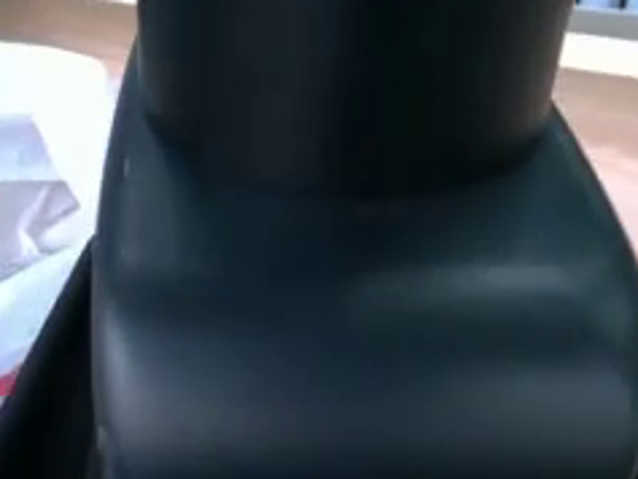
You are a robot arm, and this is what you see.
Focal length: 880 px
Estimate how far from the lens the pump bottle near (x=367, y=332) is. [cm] The camera is 6.0 cm from the pump bottle near (x=367, y=332).
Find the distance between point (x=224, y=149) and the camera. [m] Depth: 0.065 m.
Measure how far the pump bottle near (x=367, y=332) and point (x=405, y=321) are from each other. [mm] I'd say 3 mm.
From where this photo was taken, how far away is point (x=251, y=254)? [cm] Somewhere near 6.2 cm.
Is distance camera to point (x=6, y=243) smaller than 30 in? yes
